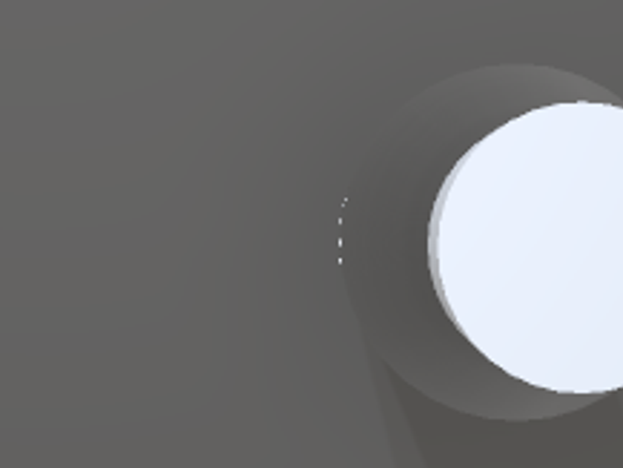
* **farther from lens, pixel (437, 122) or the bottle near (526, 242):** pixel (437, 122)
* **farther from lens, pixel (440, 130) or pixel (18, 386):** pixel (18, 386)
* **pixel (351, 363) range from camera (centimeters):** 24.9
